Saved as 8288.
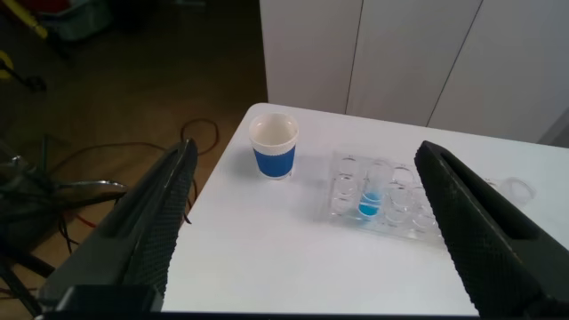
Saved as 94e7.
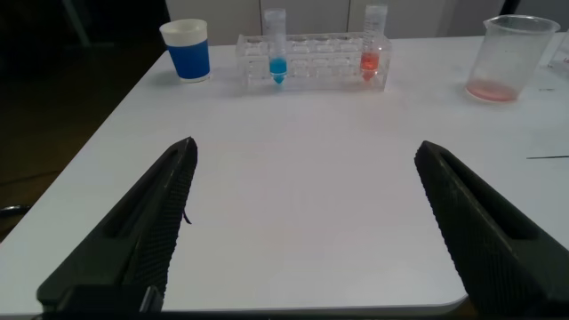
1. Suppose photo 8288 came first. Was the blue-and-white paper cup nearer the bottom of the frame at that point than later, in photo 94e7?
yes
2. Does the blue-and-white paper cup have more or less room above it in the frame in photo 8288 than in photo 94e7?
more
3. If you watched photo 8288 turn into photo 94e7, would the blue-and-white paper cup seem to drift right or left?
left
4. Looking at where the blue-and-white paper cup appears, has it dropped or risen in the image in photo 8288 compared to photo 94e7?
dropped
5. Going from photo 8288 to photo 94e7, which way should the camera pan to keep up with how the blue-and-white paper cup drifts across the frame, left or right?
left
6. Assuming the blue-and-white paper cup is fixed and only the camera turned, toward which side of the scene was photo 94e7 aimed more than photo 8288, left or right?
right
